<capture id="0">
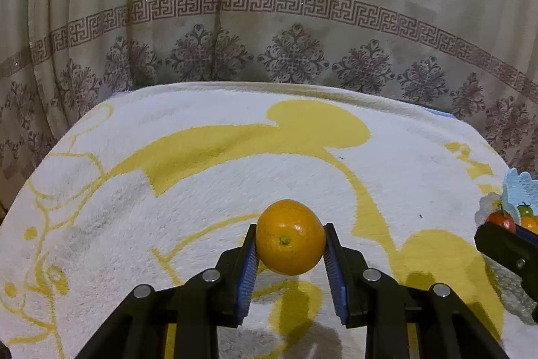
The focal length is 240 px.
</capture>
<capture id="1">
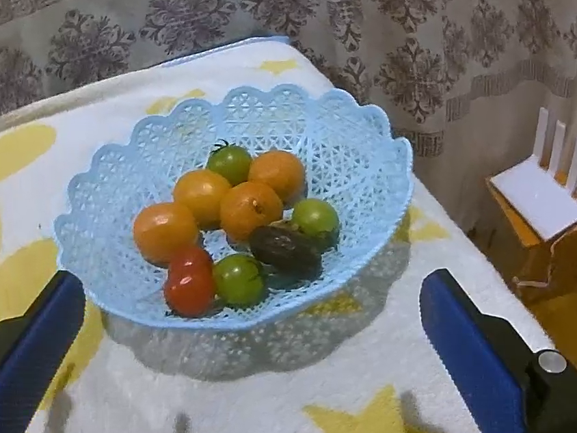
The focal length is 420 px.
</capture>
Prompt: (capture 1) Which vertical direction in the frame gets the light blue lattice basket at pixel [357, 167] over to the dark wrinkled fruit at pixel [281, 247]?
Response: down

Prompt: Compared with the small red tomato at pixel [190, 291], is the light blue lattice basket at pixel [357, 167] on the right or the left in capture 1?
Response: right

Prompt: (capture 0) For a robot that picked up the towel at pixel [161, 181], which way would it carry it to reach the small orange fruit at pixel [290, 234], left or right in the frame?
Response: right

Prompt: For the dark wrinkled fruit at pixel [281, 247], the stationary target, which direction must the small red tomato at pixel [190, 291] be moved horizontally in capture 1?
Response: right

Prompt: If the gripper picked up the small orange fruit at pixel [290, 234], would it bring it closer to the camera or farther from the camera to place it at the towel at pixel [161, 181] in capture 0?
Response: farther

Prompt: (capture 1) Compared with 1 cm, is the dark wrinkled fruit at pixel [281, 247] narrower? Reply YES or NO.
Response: NO

